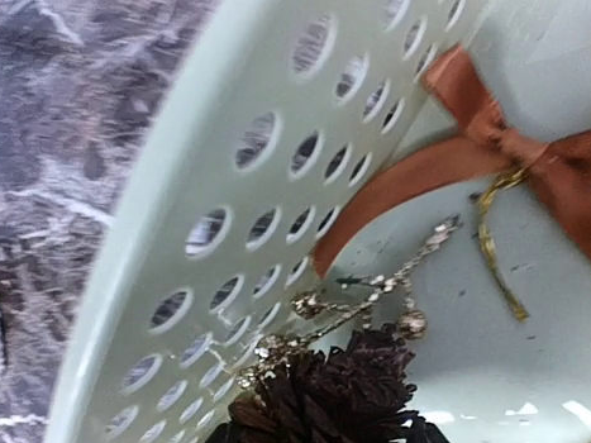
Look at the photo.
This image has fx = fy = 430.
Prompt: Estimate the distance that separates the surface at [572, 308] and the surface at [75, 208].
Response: 0.190 meters

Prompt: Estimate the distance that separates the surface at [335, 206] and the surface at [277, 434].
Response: 0.055 meters

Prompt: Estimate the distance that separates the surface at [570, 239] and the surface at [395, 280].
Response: 0.052 meters

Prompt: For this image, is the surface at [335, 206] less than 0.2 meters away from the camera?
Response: yes

